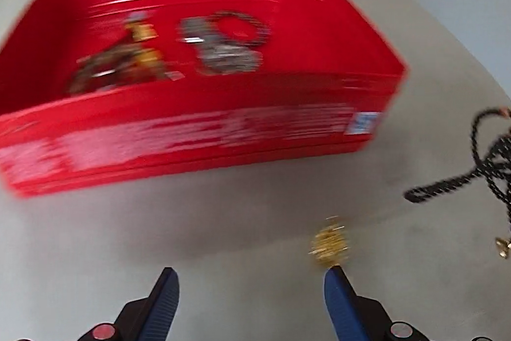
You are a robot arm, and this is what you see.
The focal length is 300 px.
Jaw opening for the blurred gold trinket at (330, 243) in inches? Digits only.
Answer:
0.8
